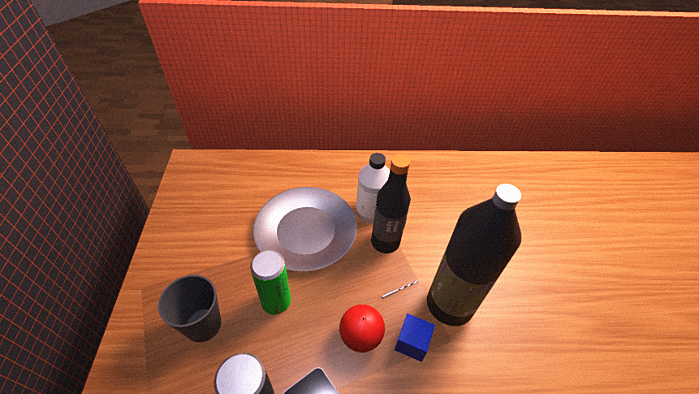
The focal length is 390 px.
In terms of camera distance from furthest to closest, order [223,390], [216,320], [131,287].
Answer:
[131,287] → [216,320] → [223,390]

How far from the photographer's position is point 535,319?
71.1 cm

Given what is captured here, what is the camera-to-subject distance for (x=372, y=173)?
74.4cm

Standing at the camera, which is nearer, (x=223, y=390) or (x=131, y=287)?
(x=223, y=390)

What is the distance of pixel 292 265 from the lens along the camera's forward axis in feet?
2.449

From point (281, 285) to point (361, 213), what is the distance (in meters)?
0.257

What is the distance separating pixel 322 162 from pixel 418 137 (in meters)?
0.319

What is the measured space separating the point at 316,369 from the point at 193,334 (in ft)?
0.658

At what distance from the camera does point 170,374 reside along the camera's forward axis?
630mm

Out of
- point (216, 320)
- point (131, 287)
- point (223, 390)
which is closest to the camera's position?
point (223, 390)

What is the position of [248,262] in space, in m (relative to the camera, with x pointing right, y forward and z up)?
(-0.196, 0.764, -0.127)

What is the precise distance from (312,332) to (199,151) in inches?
20.91

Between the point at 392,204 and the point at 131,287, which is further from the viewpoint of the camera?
the point at 131,287

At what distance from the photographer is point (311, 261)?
0.756 m

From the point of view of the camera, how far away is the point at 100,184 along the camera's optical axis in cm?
90.6

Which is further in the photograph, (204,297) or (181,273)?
(181,273)

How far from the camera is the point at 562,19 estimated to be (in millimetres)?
860

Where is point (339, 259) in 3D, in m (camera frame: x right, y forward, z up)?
(-0.019, 0.776, -0.123)

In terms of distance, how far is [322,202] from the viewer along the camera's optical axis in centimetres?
85.4

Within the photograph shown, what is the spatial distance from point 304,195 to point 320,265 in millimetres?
180

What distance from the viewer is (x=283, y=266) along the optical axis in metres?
0.614

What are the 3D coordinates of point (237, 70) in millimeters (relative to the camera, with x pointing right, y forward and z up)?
(-265, 932, 299)

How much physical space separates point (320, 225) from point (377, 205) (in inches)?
6.68
